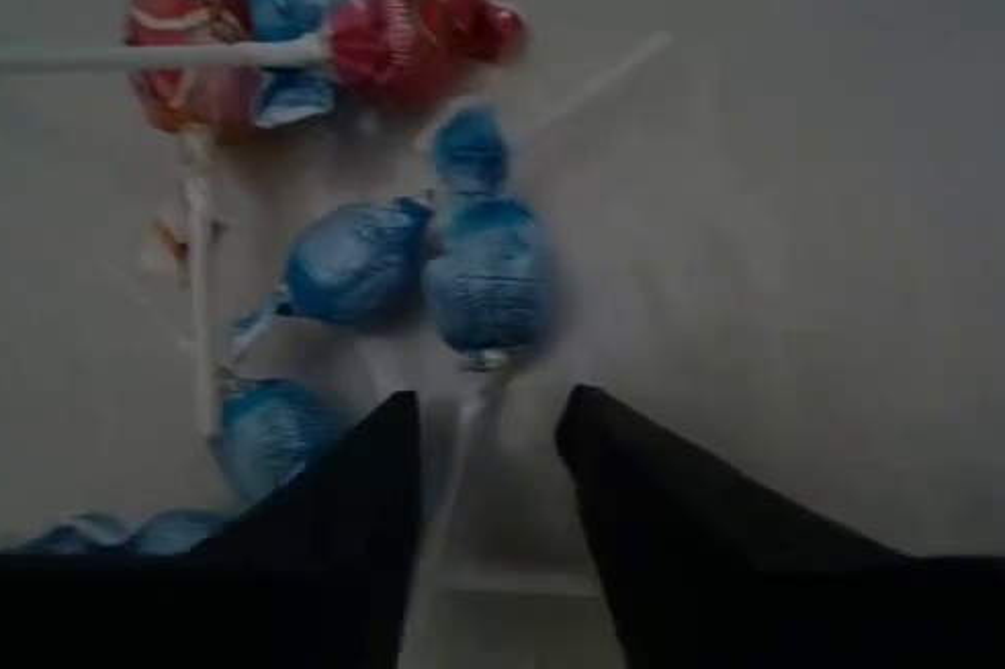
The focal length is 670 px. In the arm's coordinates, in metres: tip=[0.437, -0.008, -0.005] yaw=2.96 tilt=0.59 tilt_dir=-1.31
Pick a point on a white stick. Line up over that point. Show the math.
White stick: pixel (297, 54)
Where the gripper would land: (508, 416)
Offset right in the image ≈ -0.031 m
Offset up in the image ≈ 0.060 m
Image right, in the arm's axes = (cos(yaw), sin(yaw)) = (cos(2.96), sin(2.96)) = (-0.984, 0.181)
Image up, in the arm's axes = (-sin(yaw), cos(yaw)) = (-0.181, -0.984)
Move = offset right × image right + offset up × image up = -0.031 × (-0.984, 0.181) + 0.060 × (-0.181, -0.984) = (0.020, -0.065) m
Goal = tip + move = (0.437, -0.008) + (0.020, -0.065) = (0.457, -0.073) m
Length of the move = √(0.020² + (-0.065)²) = 0.068 m
Lined up already (within 0.02 m)? 0.068 ≥ 0.02, so no
